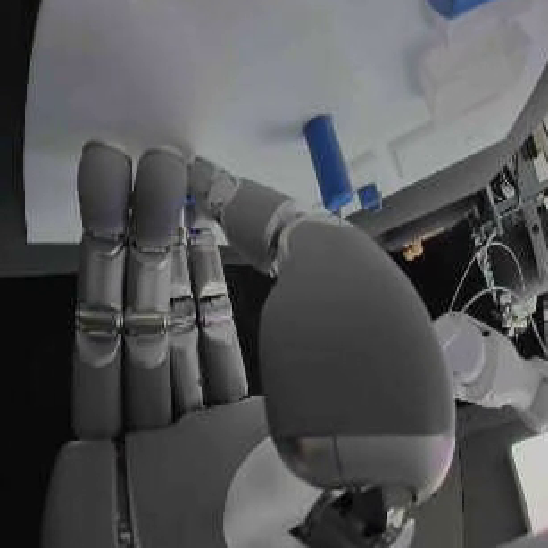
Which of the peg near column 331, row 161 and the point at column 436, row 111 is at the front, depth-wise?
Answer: The peg near column 331, row 161.
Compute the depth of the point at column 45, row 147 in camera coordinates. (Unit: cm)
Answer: Approx. 7.2 centimetres.
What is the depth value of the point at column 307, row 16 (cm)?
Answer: Approx. 7.1 centimetres.
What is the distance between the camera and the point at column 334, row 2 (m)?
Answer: Approx. 0.067 metres.
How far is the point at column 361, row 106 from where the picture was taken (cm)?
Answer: Approx. 12.9 centimetres.
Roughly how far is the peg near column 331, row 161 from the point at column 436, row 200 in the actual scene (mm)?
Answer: Approx. 531 millimetres.
